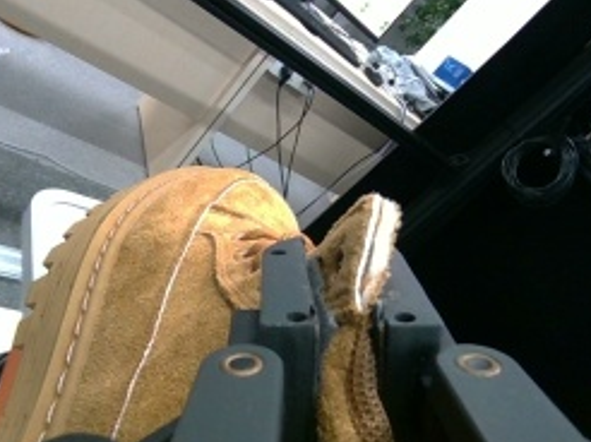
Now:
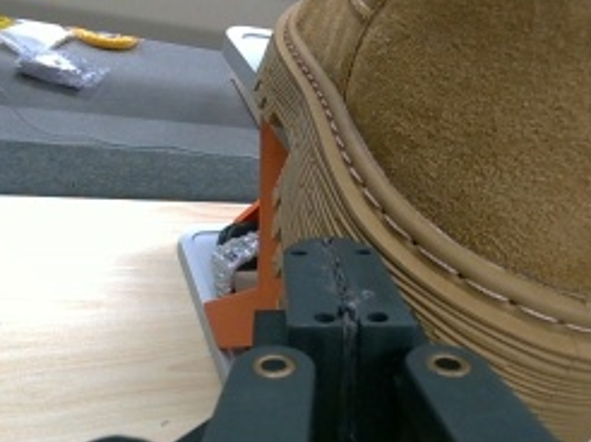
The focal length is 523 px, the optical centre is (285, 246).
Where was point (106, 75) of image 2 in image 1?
[3, 56]
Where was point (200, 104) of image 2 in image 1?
[94, 121]
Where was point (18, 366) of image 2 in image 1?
out of view
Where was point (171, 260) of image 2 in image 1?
out of view
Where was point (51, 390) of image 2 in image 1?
out of view
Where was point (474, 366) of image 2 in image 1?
on the gripper
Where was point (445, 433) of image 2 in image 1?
on the gripper
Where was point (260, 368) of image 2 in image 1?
on the gripper
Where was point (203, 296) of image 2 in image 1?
out of view
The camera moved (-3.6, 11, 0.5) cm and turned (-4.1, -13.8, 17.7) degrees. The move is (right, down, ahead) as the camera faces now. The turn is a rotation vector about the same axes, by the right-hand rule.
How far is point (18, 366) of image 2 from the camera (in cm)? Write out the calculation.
Match in image 1: out of view, so can't triangulate
Estimated depth ~ 29.3 cm
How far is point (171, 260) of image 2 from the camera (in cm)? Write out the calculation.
Match in image 1: out of view, so can't triangulate
Estimated depth ~ 39.4 cm
